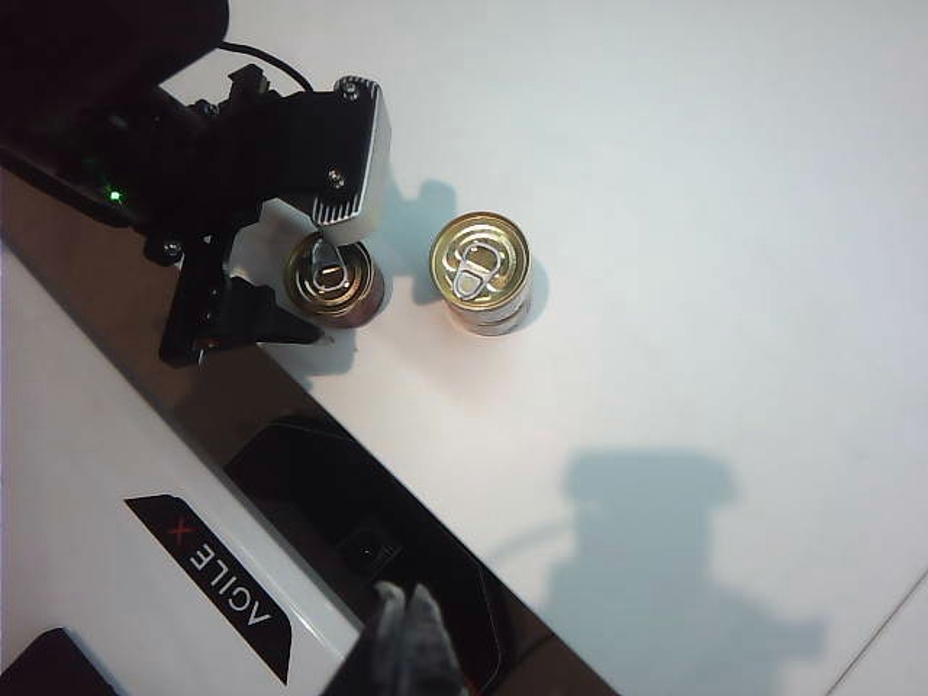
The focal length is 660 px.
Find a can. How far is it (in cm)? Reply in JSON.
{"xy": [479, 260], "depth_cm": 35.1}
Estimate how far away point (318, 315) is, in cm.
39.1
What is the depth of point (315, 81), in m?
0.46
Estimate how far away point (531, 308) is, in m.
0.41
